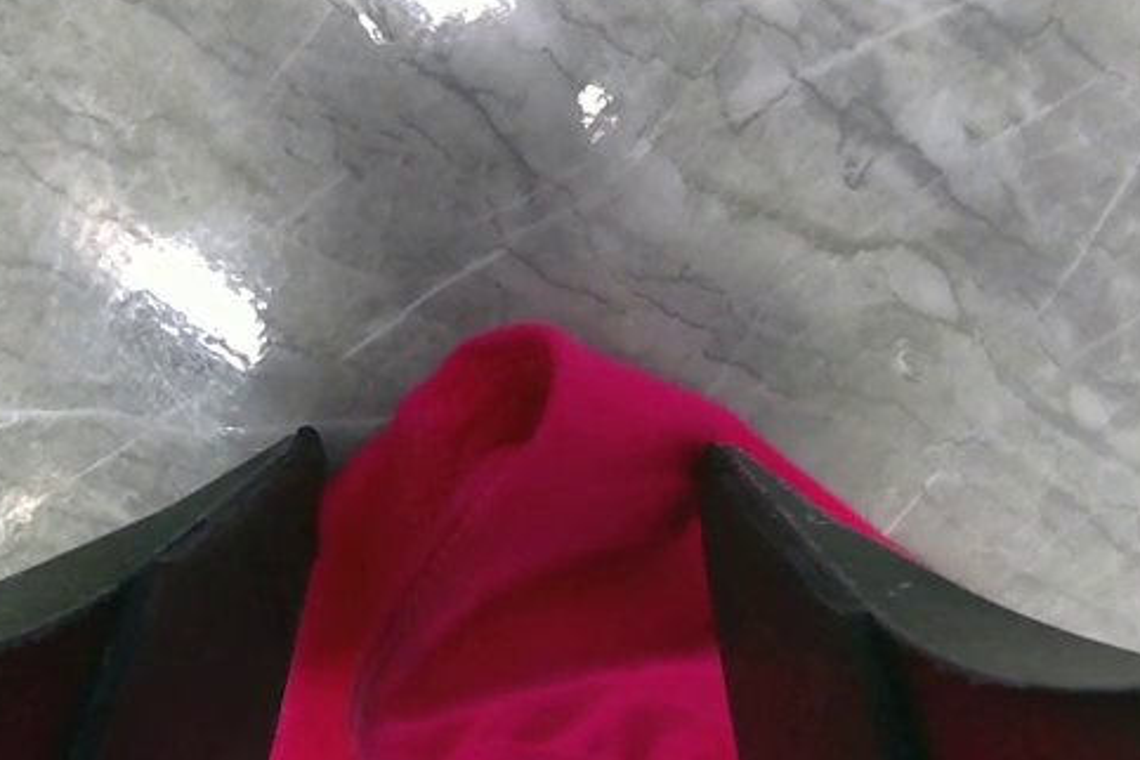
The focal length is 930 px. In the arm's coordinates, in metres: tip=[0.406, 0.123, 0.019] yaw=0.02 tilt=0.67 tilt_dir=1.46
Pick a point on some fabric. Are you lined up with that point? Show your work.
Fabric: pixel (506, 735)
Spot straight below the gripper: (509, 460)
Gap right in the image ≈ -0.001 m
Gap up in the image ≈ -0.045 m
Image right, in the arm's axes = (cos(yaw), sin(yaw)) = (cos(0.02), sin(0.02)) = (1.000, 0.020)
Image up, in the arm's axes = (-sin(yaw), cos(yaw)) = (-0.020, 1.000)
Move = gap right × image right + gap up × image up = -0.001 × (1.000, 0.020) + (-0.045) × (-0.020, 1.000) = (0.000, -0.045) m
New position = tip + move = (0.406, 0.123) + (0.000, -0.045) = (0.406, 0.078) m
Length of the move = √(0.000² + (-0.045)²) = 0.045 m
Lined up (within 0.02 m)? 0.045 ≥ 0.02, so no
